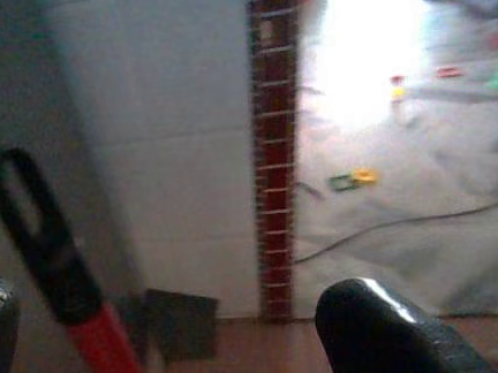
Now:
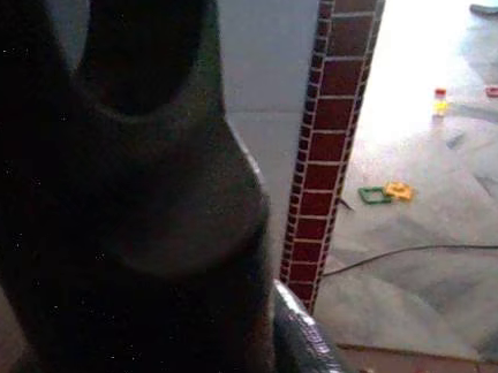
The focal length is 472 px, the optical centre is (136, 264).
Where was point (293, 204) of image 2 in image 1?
[258, 203]
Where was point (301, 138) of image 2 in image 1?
[255, 149]
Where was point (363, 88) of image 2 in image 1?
[295, 103]
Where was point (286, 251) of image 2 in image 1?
[259, 243]
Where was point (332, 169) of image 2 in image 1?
[282, 171]
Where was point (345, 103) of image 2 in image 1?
[281, 117]
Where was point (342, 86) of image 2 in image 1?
[278, 105]
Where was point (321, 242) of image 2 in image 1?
[285, 232]
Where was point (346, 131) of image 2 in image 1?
[287, 139]
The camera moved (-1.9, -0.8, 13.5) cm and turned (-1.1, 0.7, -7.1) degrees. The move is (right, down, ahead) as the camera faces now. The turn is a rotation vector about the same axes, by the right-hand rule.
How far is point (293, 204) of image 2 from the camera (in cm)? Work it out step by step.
In image 1: (258, 203)
Lens distortion: small
Corrected for the turn = (258, 203) rotated by (1.1, -0.7, 7.1) degrees = (259, 209)
Shift in x = 259 - 293 = -34 px
Pixels from centre = 259 - 136 = 123 px
Depth = (focal length * move right - pixels from centre * move ahead) / shift = (472 * (-1.9) - 123 * 13.5) / (-34) = (-896.8 - 1660.5) / (-34) = -2557.3 / (-34) = 75.2 cm
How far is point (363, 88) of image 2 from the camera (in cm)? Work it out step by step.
In image 1: (295, 103)
Lens distortion: small
Corrected for the turn = (295, 103) rotated by (1.1, -0.7, 7.1) degrees = (309, 114)
Shift in x = 309 - 363 = -54 px
Pixels from centre = 309 - 136 = 173 px
Depth = (focal length * move right - pixels from centre * move ahead) / shift = (472 * (-1.9) - 173 * 13.5) / (-54) = (-896.8 - 2335.5) / (-54) = -3232.3 / (-54) = 59.9 cm
